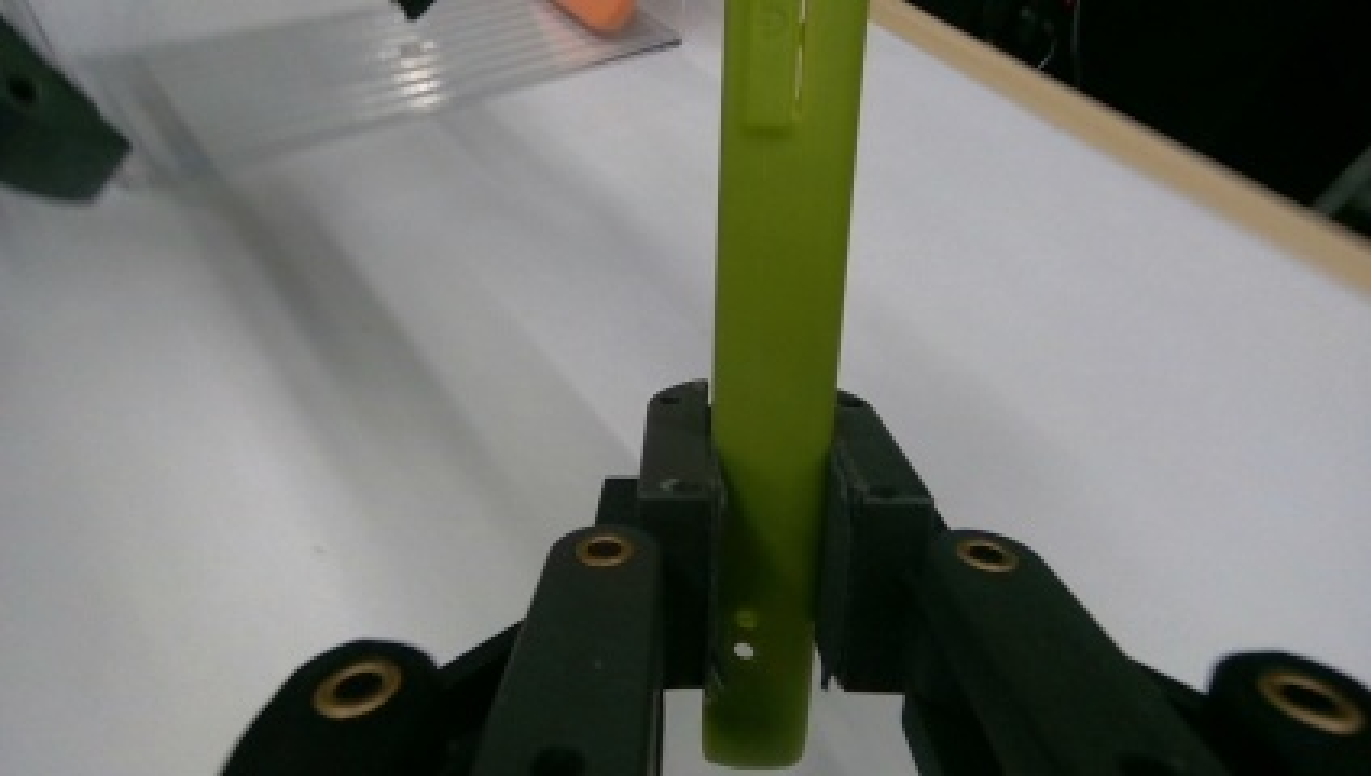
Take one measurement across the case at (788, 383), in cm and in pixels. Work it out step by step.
Real span ≈ 1.4 cm
Edge pixels: (712, 379), (835, 386)
Span in the image = √((835 - 712)² + (386 - 379)²) = 123 px
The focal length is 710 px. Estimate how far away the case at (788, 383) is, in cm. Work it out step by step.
Distance = focal length × real span / span in the image = 710 × 1.4 / 123 = 8.1 cm
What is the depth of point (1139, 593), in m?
0.189
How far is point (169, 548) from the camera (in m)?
0.167
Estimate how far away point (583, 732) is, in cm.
4.8
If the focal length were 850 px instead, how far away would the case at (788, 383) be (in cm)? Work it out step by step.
Distance = focal length × real span / span in the image = 850 × 1.4 / 123 = 9.7 cm
